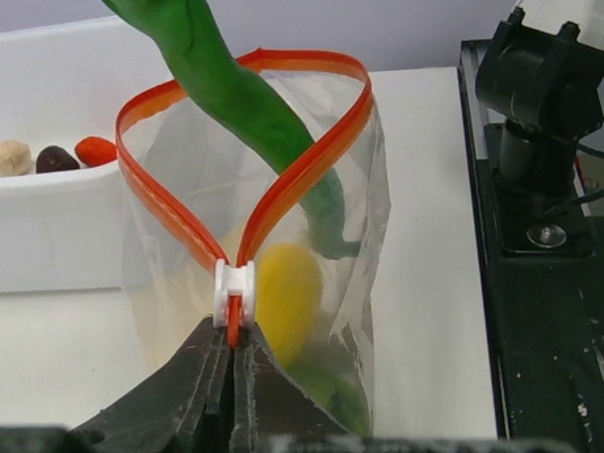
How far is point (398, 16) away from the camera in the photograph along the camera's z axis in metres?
0.789

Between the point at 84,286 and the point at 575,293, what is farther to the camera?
the point at 84,286

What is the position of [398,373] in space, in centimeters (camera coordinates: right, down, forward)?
(6.9, 10.7, 41.4)

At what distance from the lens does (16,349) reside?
0.465 metres

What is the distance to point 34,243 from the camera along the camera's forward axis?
451 mm

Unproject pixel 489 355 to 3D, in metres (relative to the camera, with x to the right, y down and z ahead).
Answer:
(0.137, 0.095, 0.426)

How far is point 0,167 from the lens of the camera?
2.135 feet

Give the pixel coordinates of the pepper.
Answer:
(214, 68)

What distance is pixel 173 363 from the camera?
0.351 feet

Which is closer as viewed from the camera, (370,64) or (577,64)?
(577,64)

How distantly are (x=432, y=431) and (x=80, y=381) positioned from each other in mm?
269

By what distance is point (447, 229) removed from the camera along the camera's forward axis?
527 mm

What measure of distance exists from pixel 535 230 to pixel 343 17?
0.434m

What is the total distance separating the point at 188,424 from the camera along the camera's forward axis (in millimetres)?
79

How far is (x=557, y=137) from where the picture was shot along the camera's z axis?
0.474 meters

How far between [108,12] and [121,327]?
0.545m

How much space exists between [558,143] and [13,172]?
22.79 inches

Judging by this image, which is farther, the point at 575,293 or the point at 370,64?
the point at 370,64

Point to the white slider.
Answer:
(234, 282)
